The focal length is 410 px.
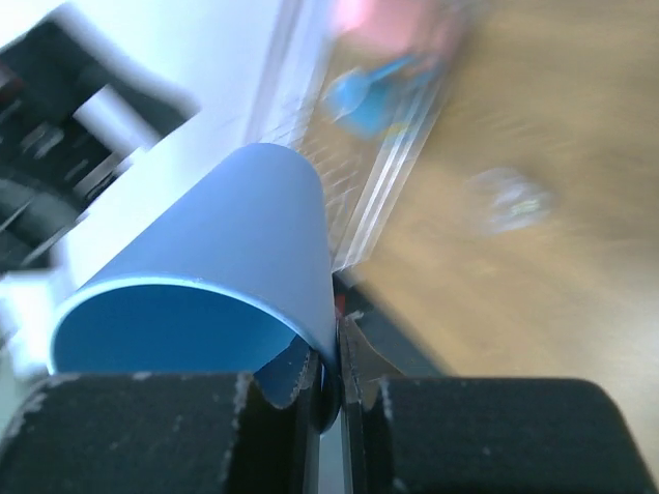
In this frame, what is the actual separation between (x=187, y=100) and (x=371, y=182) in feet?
1.211

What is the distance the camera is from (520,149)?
0.448 metres

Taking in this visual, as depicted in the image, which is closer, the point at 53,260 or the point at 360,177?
the point at 53,260

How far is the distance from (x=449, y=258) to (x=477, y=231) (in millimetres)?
53

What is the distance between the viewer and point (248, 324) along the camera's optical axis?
0.178 m

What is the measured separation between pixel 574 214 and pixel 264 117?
0.525 meters

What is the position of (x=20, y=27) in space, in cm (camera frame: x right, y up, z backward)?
(-42.0, 29.8, -55.1)

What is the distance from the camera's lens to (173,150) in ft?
2.503

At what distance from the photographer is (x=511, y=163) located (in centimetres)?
45.7

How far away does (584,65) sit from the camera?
15.57 inches

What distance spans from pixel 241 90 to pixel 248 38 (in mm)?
91

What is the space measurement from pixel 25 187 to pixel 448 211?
1.445 ft

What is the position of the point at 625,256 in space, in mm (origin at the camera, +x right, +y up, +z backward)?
(274, -9, -369)

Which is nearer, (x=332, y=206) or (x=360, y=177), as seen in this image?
(x=360, y=177)

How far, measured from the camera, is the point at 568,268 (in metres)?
0.408

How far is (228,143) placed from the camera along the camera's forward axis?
0.813 metres

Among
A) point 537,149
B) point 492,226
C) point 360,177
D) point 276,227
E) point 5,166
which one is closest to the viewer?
point 276,227

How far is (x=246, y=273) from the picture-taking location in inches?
4.09

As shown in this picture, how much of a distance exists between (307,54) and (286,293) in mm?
701

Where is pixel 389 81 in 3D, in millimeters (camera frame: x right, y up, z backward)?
(69, 193, -470)

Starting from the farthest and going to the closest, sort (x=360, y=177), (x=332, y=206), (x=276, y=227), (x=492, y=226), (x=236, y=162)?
(x=332, y=206), (x=360, y=177), (x=492, y=226), (x=236, y=162), (x=276, y=227)

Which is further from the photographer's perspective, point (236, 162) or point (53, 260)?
point (53, 260)

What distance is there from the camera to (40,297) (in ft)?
1.393
